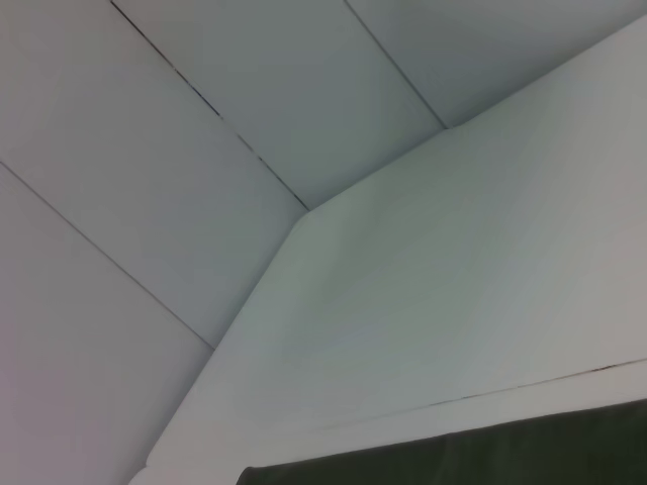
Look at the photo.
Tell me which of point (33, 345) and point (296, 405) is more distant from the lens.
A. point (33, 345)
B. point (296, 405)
A. point (33, 345)

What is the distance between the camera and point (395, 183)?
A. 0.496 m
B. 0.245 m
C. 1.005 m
C. 1.005 m

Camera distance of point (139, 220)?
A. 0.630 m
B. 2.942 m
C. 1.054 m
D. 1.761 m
C. 1.054 m

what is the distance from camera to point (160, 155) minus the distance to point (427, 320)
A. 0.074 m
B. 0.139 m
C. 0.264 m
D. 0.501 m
D. 0.501 m

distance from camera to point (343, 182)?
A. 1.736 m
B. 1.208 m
B. 1.208 m

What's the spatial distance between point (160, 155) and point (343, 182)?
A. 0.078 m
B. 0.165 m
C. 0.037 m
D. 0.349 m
D. 0.349 m

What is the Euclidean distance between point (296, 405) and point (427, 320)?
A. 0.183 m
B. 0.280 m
A. 0.183 m

